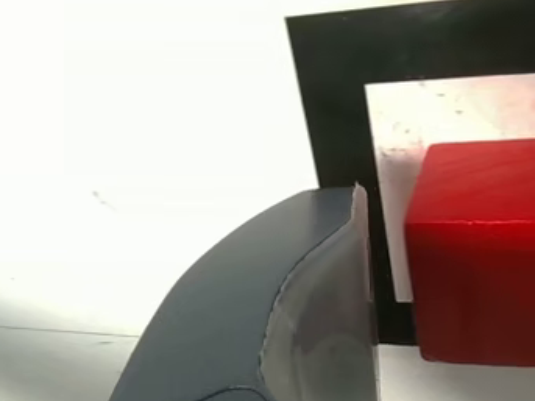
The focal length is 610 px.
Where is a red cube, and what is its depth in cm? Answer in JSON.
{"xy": [504, 211], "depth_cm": 12.5}
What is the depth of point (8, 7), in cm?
16.8
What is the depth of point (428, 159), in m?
0.151
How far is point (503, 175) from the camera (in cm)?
13.9
